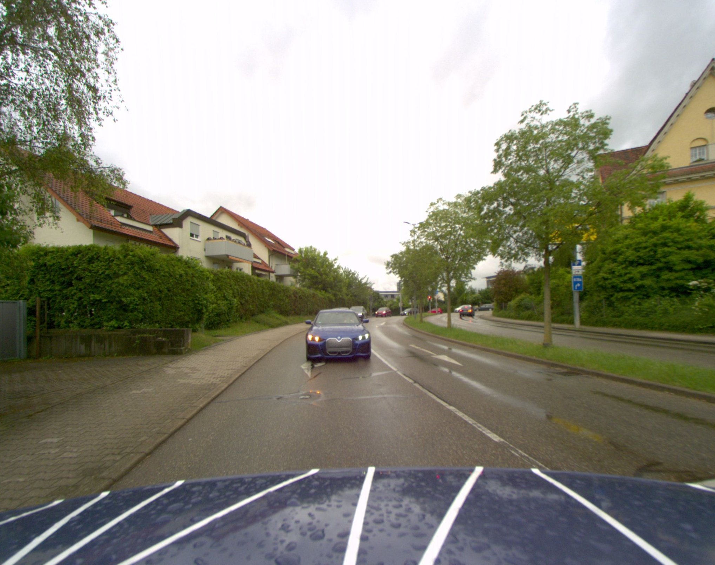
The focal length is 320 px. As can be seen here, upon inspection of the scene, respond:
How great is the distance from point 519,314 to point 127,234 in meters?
31.7

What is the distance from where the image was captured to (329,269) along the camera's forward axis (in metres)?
42.2

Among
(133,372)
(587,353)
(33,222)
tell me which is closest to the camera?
(33,222)

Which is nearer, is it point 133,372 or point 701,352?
point 133,372

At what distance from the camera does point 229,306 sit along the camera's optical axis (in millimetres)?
17565

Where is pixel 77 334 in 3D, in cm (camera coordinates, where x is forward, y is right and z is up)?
(1036, -877, -169)

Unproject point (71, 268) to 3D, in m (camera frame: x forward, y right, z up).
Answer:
(10.49, -8.91, 0.40)

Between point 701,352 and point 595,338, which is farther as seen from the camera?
point 595,338

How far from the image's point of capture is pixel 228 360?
32.0 feet

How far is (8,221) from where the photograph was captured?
4.32 m

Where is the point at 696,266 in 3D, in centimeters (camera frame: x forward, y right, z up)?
(1508, 1682, 76)

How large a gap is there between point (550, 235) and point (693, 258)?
45.9ft

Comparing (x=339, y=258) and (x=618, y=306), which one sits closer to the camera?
(x=618, y=306)

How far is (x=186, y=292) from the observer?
39.9 feet

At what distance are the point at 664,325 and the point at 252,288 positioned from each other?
22.8 m

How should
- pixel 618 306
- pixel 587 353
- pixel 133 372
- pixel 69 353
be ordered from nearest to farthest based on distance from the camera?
pixel 133 372, pixel 69 353, pixel 587 353, pixel 618 306

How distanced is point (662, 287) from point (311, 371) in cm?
1935

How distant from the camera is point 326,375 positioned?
7600 mm

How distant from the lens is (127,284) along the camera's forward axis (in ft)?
33.4

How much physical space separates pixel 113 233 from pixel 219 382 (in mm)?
18239

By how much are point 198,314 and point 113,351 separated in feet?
10.8

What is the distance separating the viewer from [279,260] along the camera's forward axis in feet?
141

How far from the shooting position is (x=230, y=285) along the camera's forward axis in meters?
18.5
